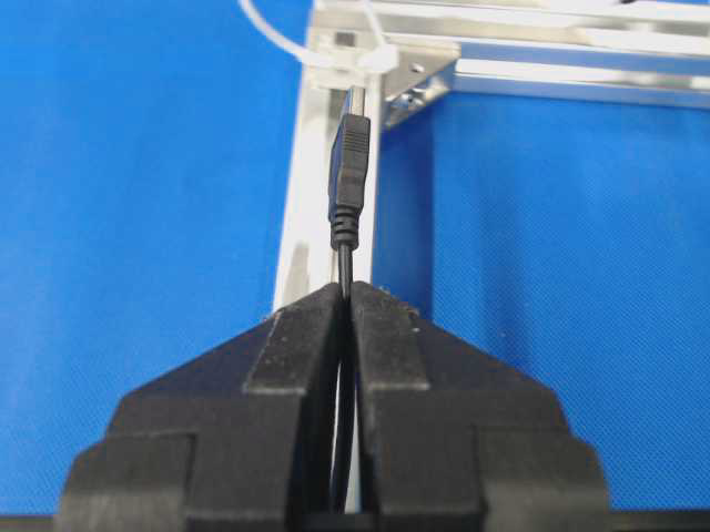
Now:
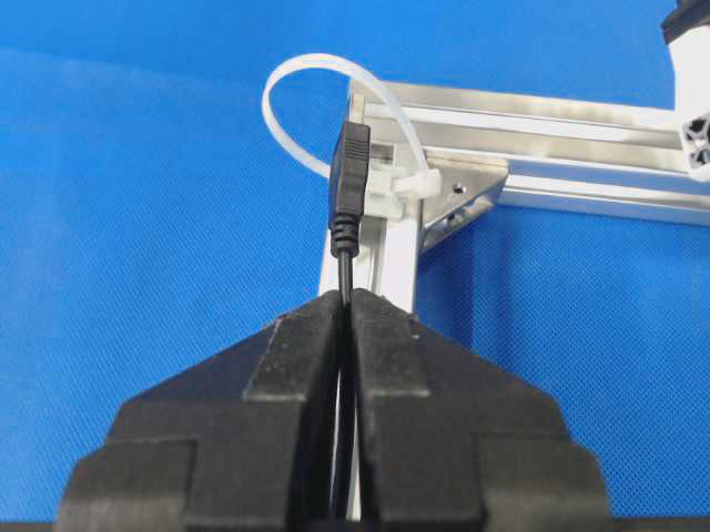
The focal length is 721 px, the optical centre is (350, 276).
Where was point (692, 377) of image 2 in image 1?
[631, 228]
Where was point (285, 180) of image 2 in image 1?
[262, 80]
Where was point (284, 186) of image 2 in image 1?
[261, 85]
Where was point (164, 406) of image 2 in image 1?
on the gripper
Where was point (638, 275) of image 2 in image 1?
[582, 147]
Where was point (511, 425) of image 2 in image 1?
on the gripper
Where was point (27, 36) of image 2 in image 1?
out of view
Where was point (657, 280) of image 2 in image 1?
[600, 151]
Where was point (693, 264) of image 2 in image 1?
[633, 137]
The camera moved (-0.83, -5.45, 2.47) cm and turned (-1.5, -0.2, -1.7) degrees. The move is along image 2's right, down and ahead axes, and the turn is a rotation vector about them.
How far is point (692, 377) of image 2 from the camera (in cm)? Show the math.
Match in image 1: (631, 228)
Lens distortion: small
Corrected for the turn = (631, 228) rotated by (1.5, 0.2, 1.7) degrees = (636, 217)
Parallax in y = 217 − 377 = -160 px
Pixels from centre = 217 − 276 = -59 px
Depth = (focal length × move down − pixels from centre × move ahead) / parallax = (721 × (-5.45) − (-59) × 2.47) / (-160) = (-3929.45 − (-145.73)) / (-160) = -3783.72 / (-160) = 23.6 cm
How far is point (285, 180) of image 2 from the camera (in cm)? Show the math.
Match in image 1: (262, 80)
Lens distortion: small
Corrected for the turn = (262, 80) rotated by (1.5, 0.2, 1.7) degrees = (270, 57)
Parallax in y = 57 − 180 = -123 px
Pixels from centre = 57 − 276 = -219 px
Depth = (focal length × move down − pixels from centre × move ahead) / parallax = (721 × (-5.45) − (-219) × 2.47) / (-123) = (-3929.45 − (-540.93)) / (-123) = -3388.52 / (-123) = 27.5 cm
